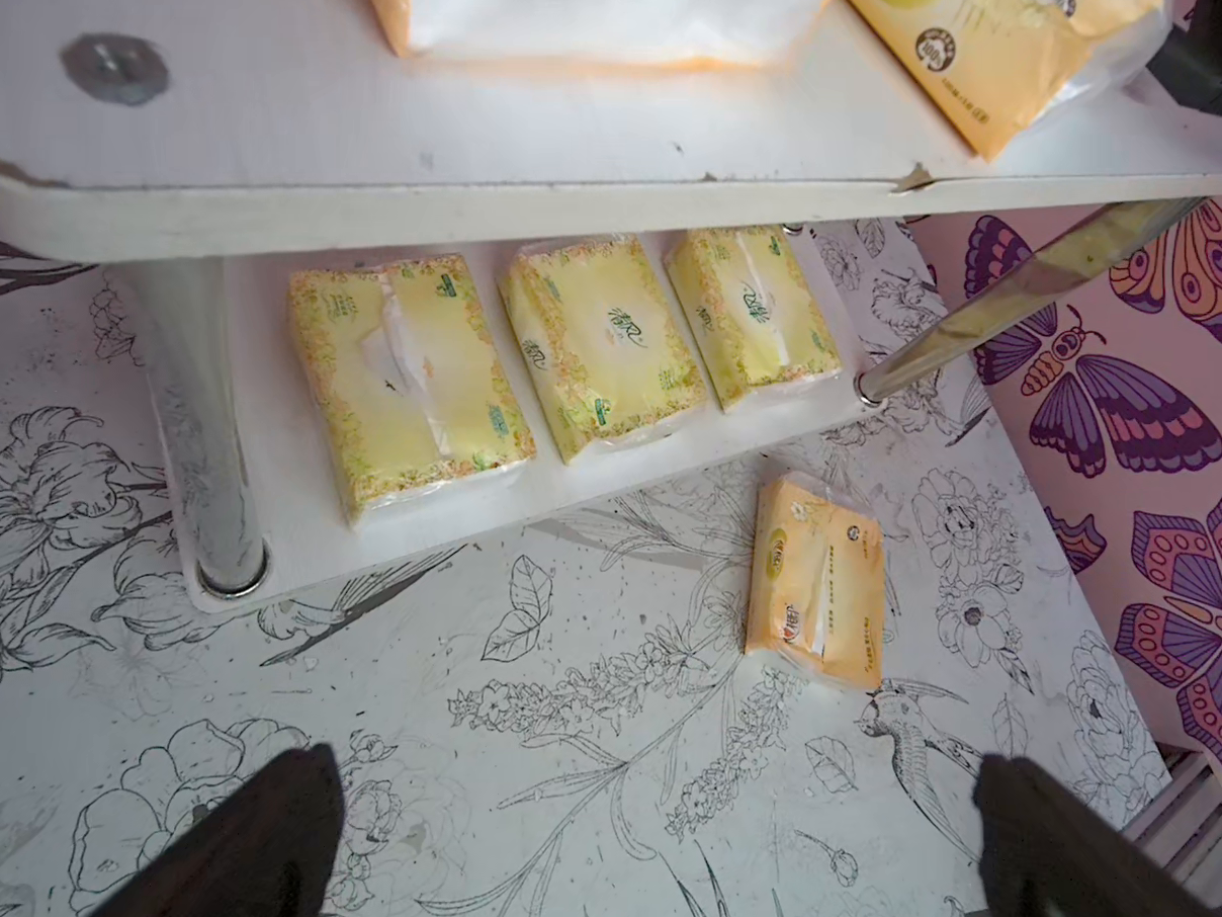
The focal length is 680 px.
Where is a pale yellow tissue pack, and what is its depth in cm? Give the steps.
Pixel: (391, 331)
Edge pixels: (366, 270), (442, 483)
Size in pixels = sqrt((442 - 366)^2 + (483 - 270)^2) = 226 px
Physical size ≈ 11.6 cm
Depth = focal length * physical size / size in pixels = 680 * 11.6 / 226 = 34.9 cm
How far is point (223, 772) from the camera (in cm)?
33.8
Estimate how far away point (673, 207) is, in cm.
14.5
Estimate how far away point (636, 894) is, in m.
0.40
